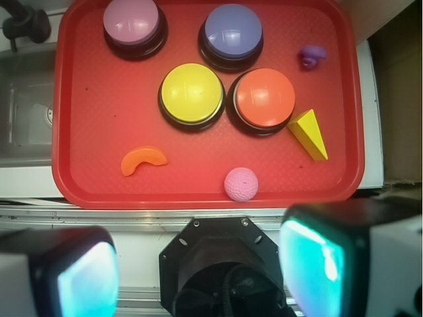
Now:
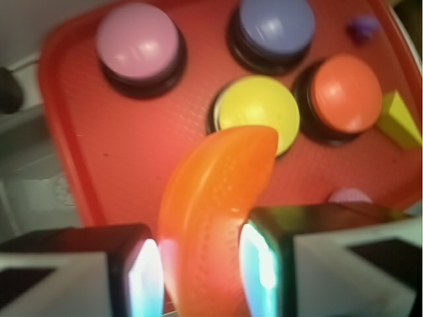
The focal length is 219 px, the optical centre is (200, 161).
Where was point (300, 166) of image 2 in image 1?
[219, 143]
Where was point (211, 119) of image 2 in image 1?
[162, 85]
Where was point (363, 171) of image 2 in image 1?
[269, 164]
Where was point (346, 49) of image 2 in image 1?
[291, 70]
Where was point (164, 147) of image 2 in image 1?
[127, 96]
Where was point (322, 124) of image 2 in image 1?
[239, 113]
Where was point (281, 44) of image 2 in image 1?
[226, 47]
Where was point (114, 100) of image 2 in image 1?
[105, 54]
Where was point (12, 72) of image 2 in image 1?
[48, 15]
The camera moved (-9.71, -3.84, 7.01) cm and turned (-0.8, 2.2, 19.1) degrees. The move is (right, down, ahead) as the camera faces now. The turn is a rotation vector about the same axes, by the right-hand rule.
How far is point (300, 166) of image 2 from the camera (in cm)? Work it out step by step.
In image 1: (219, 143)
Lens distortion: small
Without the rotation = (219, 143) rotated by (0.8, -2.2, -19.1) degrees = (203, 136)
Shift in x = 203 - 300 = -97 px
Pixels from centre = 203 - 200 = 3 px
Depth = (focal length * move right - pixels from centre * move ahead) / shift = (219 * (-9.71) - 3 * 7.01) / (-97) = (-2126.49 - 21.03) / (-97) = -2147.52 / (-97) = 22.1 cm
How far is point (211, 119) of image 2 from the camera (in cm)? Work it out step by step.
In image 1: (162, 85)
Lens distortion: small
Without the rotation = (162, 85) rotated by (0.8, -2.2, -19.1) degrees = (130, 99)
Shift in x = 130 - 211 = -81 px
Pixels from centre = 130 - 200 = -70 px
Depth = (focal length * move right - pixels from centre * move ahead) / shift = (219 * (-9.71) - (-70) * 7.01) / (-81) = (-2126.49 - (-490.7)) / (-81) = -1635.79 / (-81) = 20.2 cm
